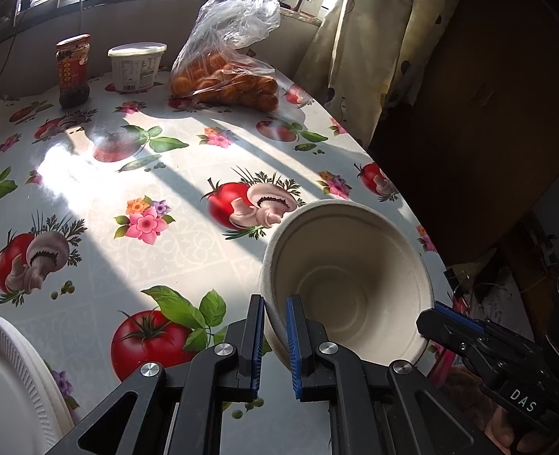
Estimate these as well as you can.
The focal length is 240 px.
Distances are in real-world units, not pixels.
est. distance the point at (163, 388) to the point at (448, 236) = 41.9 inches
nearer to lens (the point at (147, 192) / the point at (448, 236)) = The point at (147, 192)
deeper of the point at (332, 212) and the point at (163, 388) = The point at (332, 212)
the point at (107, 198) camera depth = 7.7 inches
d(the point at (147, 192), the point at (184, 330)) = 5.7 inches
